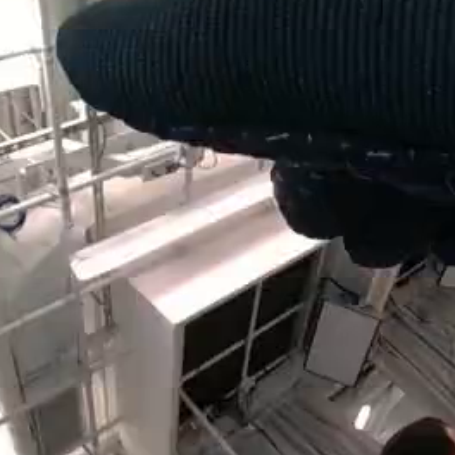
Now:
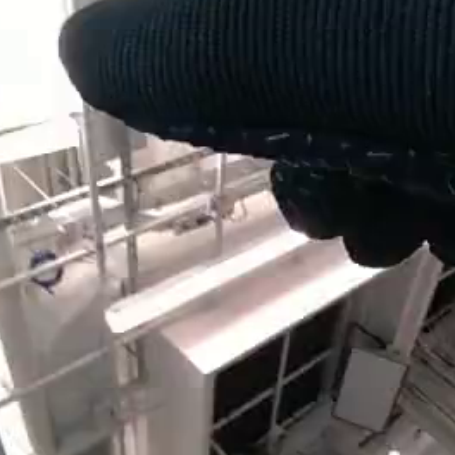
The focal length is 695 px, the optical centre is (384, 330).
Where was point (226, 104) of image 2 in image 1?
on the gripper
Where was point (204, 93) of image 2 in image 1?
on the gripper
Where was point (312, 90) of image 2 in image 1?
on the gripper
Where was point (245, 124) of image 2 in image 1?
on the gripper
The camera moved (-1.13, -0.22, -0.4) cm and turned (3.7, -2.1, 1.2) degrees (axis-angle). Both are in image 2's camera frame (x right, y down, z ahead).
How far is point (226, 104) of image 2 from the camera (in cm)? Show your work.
In image 1: it moves with the camera, so can't triangulate
Depth: about 7.2 cm
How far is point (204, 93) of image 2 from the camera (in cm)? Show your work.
In image 1: it moves with the camera, so can't triangulate
Depth: about 7.3 cm
